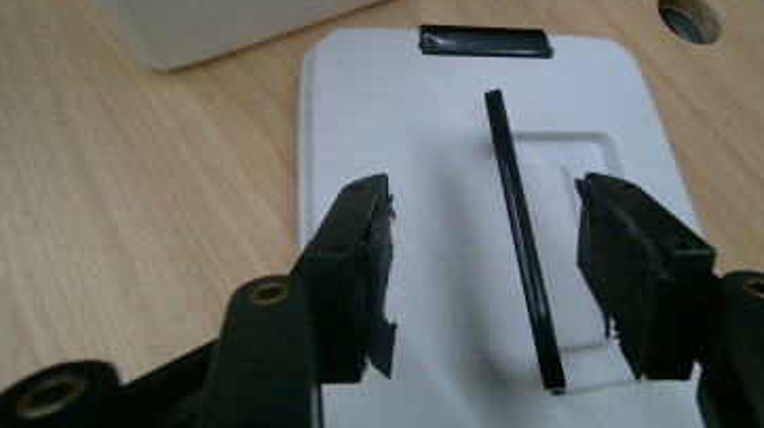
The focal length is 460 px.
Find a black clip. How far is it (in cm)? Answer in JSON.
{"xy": [486, 41], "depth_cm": 23.2}
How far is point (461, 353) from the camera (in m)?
0.168
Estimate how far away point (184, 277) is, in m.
0.183
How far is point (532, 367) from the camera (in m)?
0.171
